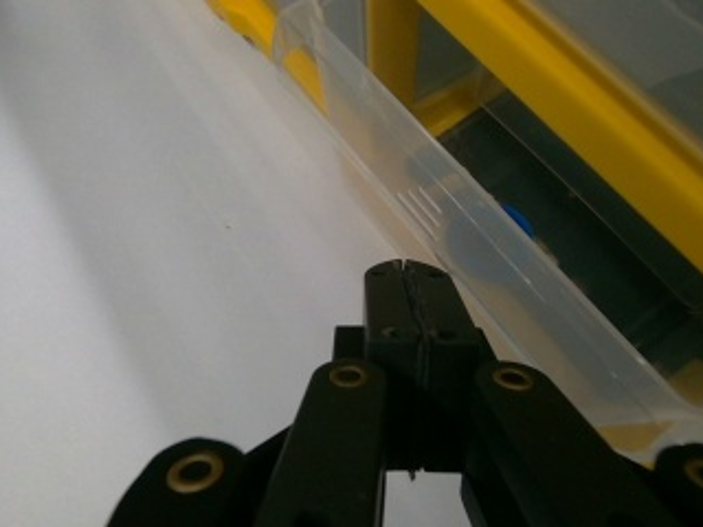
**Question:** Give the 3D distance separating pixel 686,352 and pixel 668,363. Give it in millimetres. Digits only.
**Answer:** 7

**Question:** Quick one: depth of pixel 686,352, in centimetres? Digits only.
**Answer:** 15.7

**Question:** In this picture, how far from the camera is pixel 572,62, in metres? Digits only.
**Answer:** 0.081

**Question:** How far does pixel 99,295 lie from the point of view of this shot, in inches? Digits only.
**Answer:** 8.0

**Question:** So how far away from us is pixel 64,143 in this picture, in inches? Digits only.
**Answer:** 9.2

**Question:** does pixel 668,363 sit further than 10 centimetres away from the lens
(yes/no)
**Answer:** Yes.

